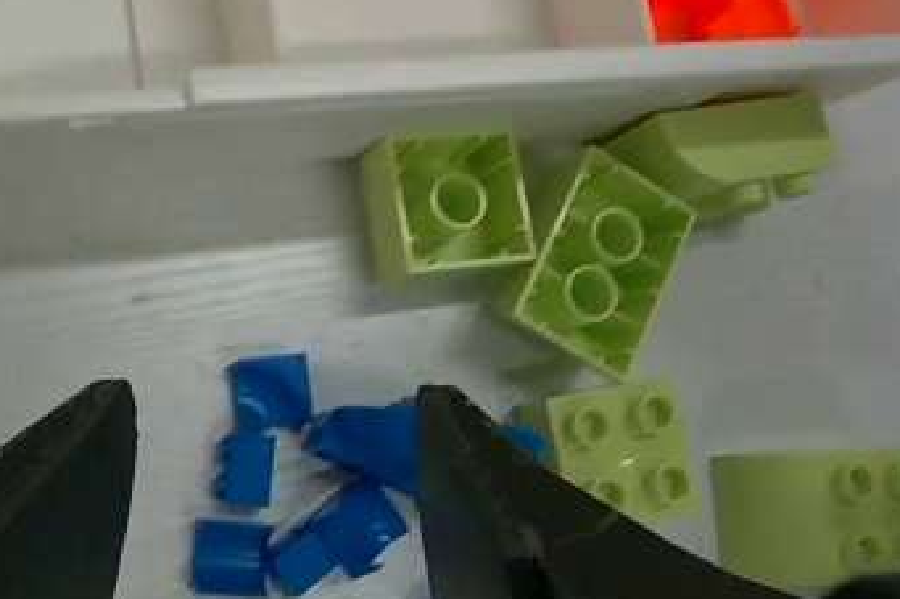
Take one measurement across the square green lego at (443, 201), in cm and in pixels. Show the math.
Actual span: about 3.6 cm
Edges: (368, 212), (525, 190)
Span in the image = sqrt((525 - 368)^2 + (212 - 190)^2) = 159 px
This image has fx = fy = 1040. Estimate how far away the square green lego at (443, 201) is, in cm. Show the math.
Depth = focal length * actual span / span in the image = 1040 * 3.6 / 159 = 23.5 cm
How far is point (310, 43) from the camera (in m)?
0.250
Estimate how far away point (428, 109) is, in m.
0.212
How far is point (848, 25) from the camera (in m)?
0.279
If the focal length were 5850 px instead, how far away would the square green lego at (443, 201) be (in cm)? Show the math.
Depth = focal length * actual span / span in the image = 5850 * 3.6 / 159 = 132.5 cm
